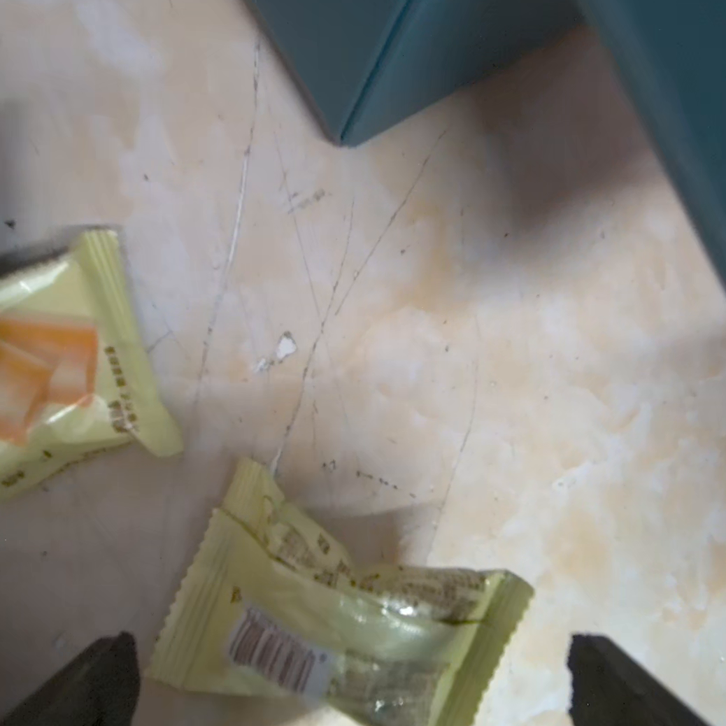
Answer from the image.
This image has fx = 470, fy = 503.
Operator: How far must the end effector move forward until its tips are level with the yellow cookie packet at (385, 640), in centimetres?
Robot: 1.0 cm.
